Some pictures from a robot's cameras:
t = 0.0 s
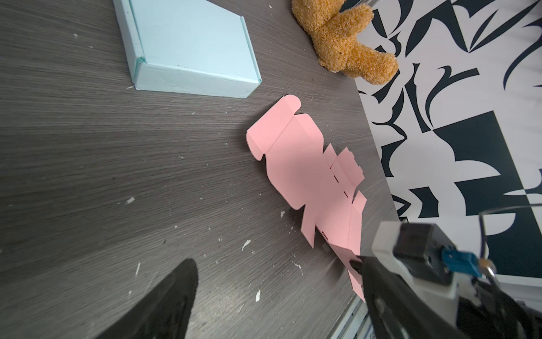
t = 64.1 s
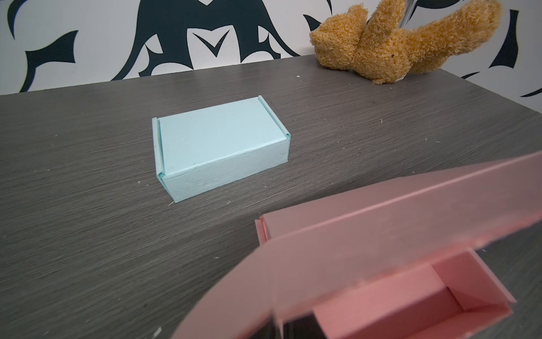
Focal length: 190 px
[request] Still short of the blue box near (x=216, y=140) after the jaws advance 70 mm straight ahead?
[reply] Yes
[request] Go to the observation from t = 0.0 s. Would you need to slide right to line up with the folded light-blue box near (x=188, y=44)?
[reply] No
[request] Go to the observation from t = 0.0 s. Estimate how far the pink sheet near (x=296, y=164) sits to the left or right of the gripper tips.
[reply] 36 mm right.
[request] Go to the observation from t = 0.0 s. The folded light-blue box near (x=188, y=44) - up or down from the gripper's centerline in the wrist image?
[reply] It has to go up to point at the folded light-blue box near (x=188, y=44).
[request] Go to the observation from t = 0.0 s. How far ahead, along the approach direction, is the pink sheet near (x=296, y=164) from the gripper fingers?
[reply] About 240 mm along the axis.
